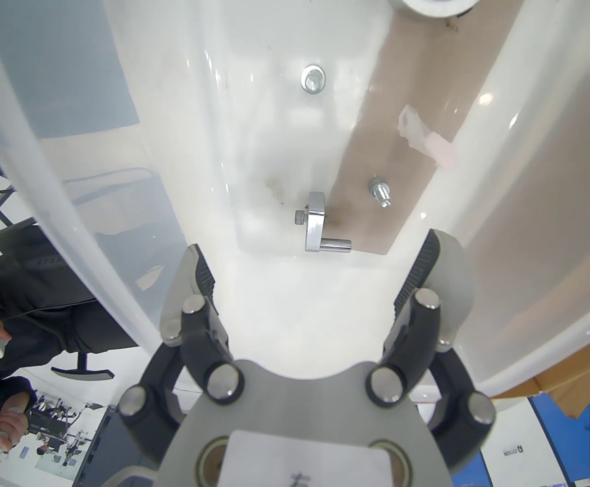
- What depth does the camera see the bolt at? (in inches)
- 5.6 inches
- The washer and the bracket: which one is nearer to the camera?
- the washer
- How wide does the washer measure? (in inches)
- 0.5 inches
